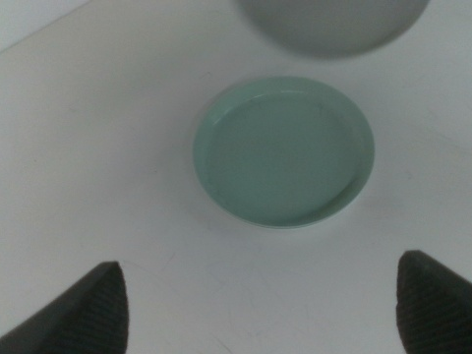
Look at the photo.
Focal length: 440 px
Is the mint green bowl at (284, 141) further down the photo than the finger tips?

No.

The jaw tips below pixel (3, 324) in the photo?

No.

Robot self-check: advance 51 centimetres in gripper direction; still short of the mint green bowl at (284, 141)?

no

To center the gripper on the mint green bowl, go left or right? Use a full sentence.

In the photo, the mint green bowl is found to the right of the gripper.

